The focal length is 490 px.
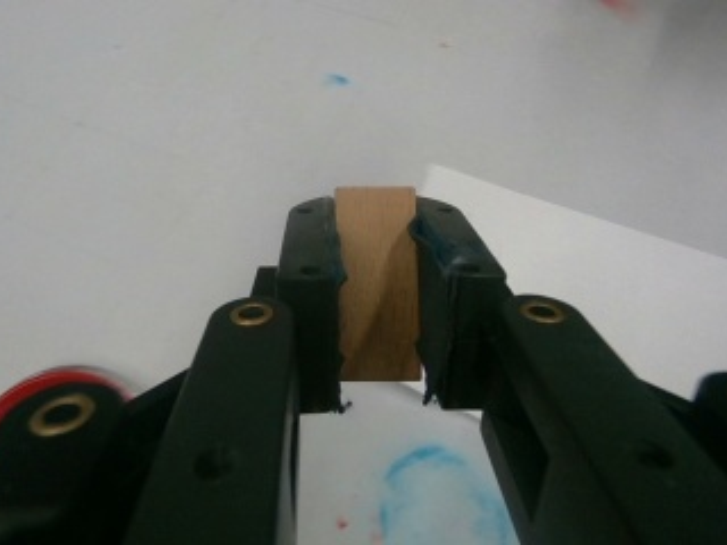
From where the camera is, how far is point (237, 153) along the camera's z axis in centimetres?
24.3

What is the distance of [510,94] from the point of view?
24.9 centimetres

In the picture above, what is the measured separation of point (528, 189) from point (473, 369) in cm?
16.2

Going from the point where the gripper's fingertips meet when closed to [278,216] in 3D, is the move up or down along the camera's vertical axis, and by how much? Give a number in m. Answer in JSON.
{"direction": "up", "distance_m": 0.021}

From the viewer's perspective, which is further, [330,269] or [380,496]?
[380,496]

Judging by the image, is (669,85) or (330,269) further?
(669,85)

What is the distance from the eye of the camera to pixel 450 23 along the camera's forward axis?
268 millimetres

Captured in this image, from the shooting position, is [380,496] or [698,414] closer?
[698,414]

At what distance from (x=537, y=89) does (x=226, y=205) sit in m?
0.165

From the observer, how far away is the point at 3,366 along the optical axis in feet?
0.681

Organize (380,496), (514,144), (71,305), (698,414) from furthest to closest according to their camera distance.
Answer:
(514,144)
(71,305)
(380,496)
(698,414)

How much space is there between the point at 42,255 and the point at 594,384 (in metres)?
0.245

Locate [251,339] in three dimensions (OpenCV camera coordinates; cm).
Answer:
(-1.6, 1.0, 7.1)

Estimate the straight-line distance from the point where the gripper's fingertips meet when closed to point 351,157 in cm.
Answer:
14.1

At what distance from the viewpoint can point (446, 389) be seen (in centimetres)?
8.9

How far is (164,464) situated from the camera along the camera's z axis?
0.051 m

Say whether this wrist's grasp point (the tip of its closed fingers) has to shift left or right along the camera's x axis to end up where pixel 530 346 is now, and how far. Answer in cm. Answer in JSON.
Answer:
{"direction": "right", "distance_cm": 2.3}

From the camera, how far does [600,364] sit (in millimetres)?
68

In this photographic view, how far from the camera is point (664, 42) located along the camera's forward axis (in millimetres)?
257

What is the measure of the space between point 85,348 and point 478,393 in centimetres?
18.6

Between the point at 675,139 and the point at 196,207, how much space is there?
22.9cm

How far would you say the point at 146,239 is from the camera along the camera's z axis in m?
0.228

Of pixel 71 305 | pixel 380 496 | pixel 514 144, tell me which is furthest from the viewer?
pixel 514 144

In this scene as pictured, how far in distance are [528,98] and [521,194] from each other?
0.180 ft

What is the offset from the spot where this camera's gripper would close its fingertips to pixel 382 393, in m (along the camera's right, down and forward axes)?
(0.007, 0.053, 0.091)

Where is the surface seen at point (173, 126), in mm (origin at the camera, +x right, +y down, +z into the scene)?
(-98, -76, 251)

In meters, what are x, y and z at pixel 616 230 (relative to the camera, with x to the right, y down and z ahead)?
(0.111, -0.019, 0.221)
